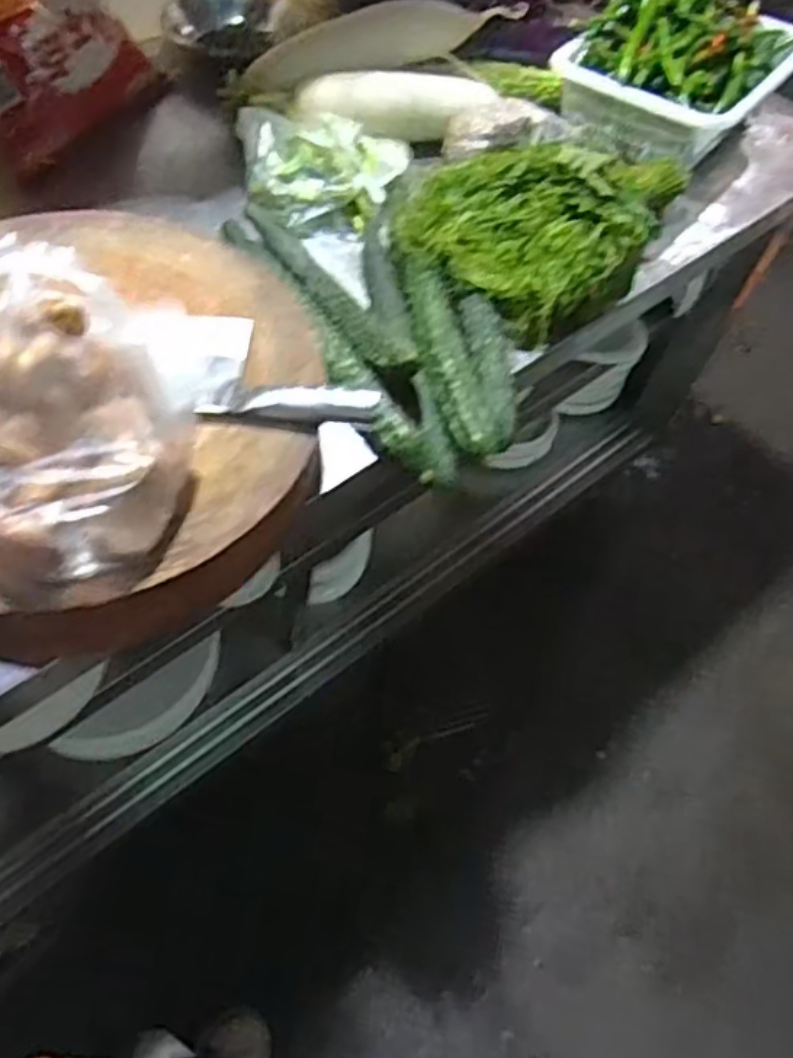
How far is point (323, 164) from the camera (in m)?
0.90
